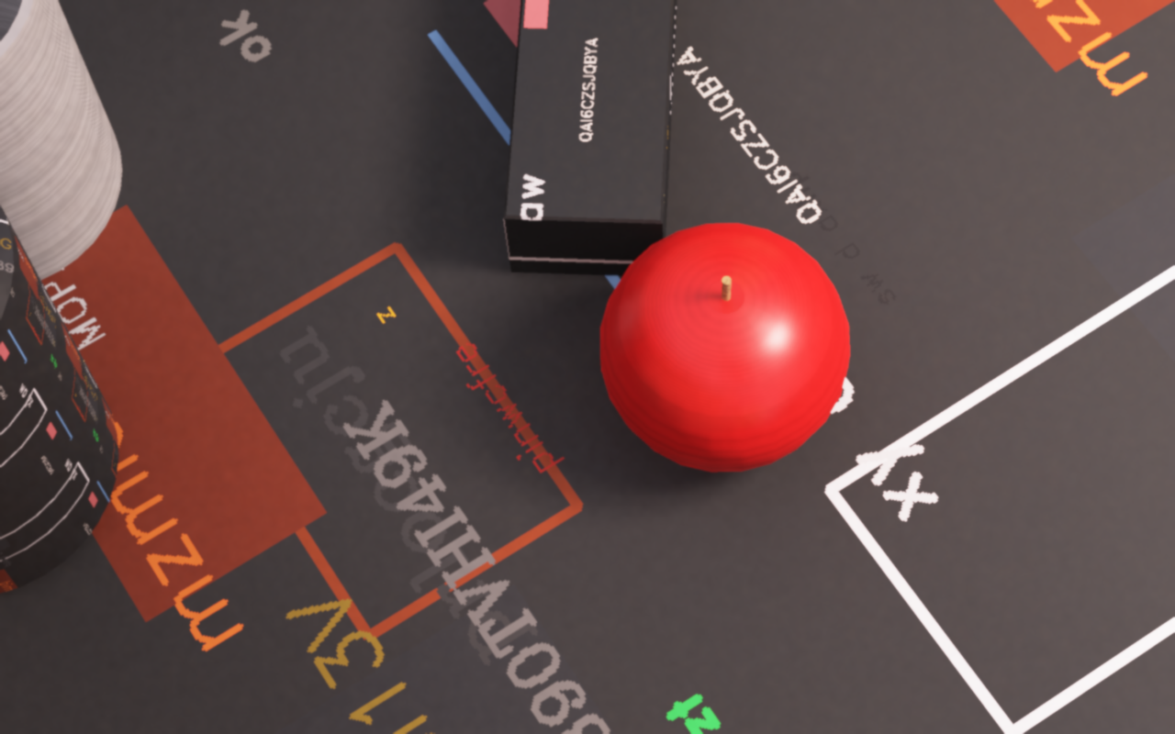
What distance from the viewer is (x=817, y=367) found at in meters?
0.673

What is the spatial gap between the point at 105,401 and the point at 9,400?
0.093m

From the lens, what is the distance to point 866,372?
0.729 metres

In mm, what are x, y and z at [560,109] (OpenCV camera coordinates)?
(-8, -76, 728)

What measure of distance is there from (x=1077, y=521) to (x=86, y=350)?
0.298 metres

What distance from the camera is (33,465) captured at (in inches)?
25.79

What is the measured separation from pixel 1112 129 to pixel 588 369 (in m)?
0.180

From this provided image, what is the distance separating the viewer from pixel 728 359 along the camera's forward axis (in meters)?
0.664

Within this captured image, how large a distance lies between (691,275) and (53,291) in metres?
0.207

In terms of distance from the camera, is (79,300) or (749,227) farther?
(79,300)

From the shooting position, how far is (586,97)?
729mm

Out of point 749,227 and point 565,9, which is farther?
point 565,9

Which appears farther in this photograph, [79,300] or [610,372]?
[79,300]

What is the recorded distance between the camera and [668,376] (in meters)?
0.669

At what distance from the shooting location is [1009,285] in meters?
0.739

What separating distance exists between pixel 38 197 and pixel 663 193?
0.182 m

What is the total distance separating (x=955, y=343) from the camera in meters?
0.732

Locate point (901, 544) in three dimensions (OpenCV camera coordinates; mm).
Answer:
(90, 51, 706)

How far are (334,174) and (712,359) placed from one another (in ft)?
0.526

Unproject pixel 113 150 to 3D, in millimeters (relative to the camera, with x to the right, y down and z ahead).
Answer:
(-146, -67, 755)

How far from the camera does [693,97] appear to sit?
0.770 m
